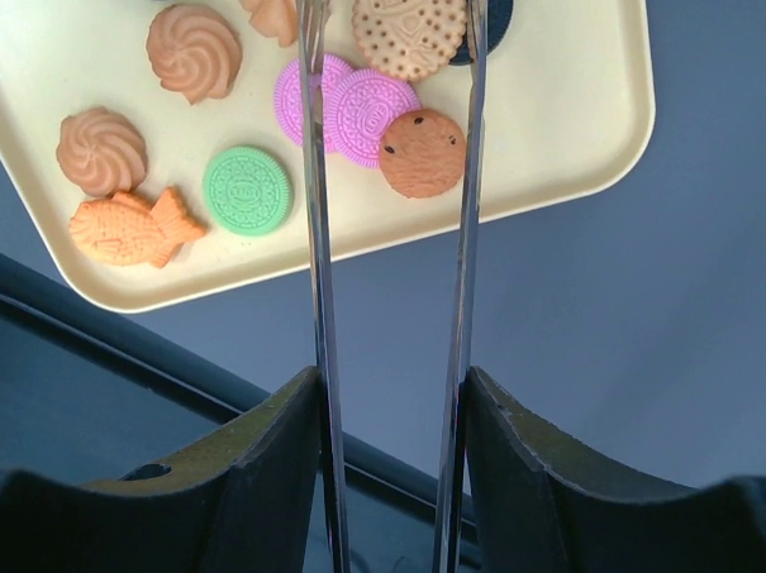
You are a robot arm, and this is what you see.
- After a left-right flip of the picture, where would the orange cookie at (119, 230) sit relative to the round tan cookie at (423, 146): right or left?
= right
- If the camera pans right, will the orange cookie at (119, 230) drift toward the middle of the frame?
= no
